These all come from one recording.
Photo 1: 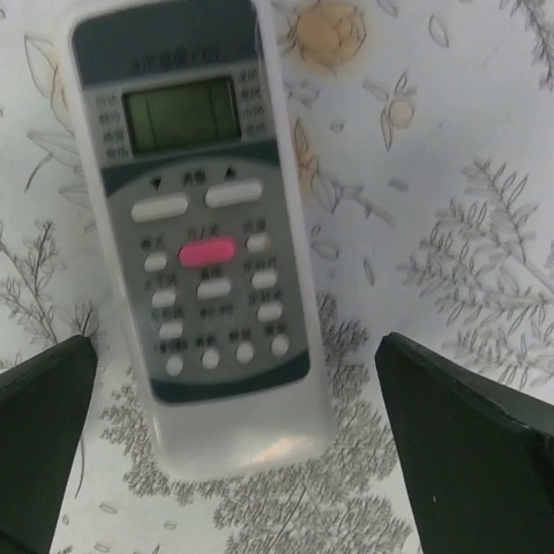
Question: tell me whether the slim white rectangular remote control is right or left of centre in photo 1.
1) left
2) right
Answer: 1

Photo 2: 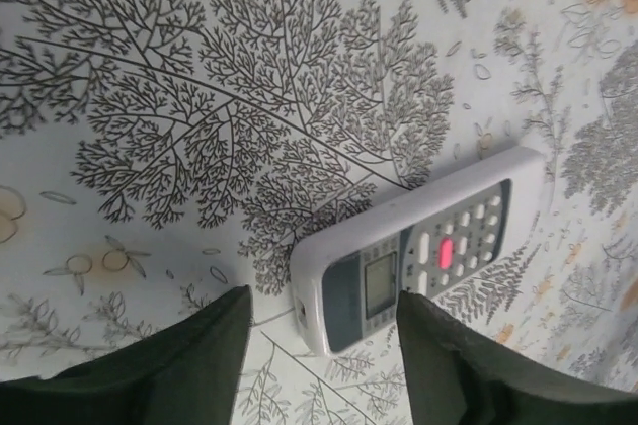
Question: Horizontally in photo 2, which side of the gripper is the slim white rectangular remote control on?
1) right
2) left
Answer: 1

